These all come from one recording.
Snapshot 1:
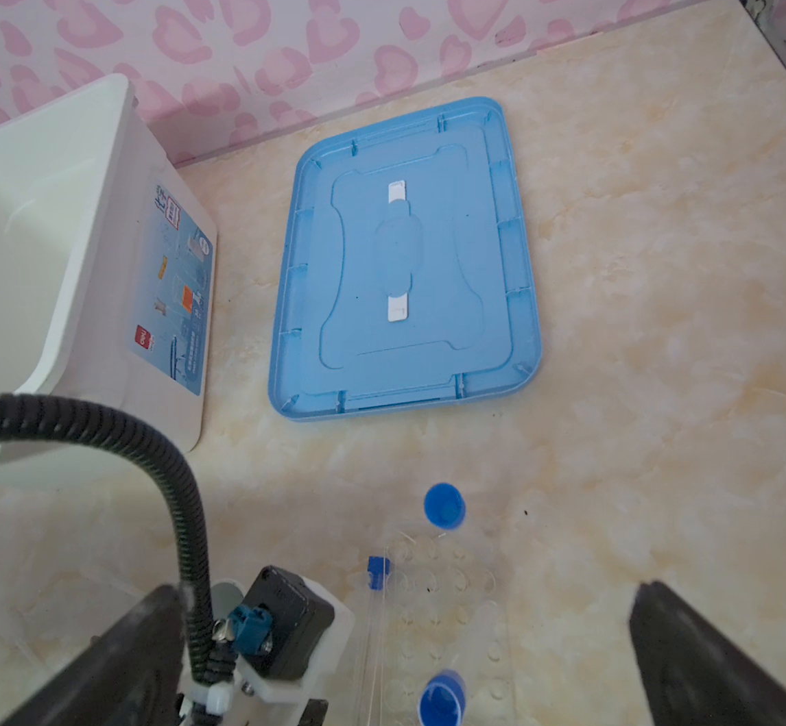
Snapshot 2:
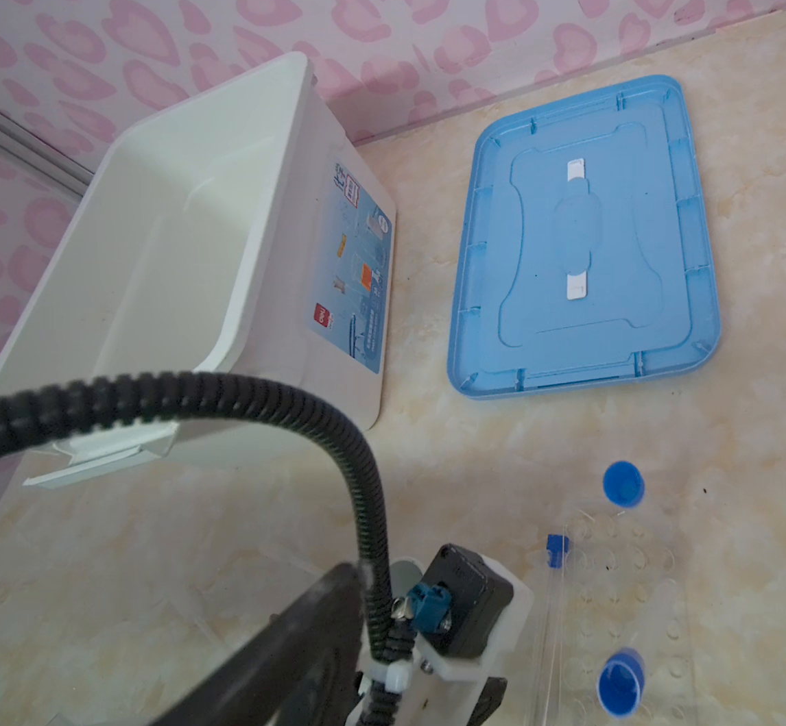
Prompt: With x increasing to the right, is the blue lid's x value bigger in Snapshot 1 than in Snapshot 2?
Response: no

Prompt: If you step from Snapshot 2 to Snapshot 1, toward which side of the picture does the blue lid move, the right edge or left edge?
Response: left edge

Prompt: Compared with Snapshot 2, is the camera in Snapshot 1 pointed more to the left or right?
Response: right

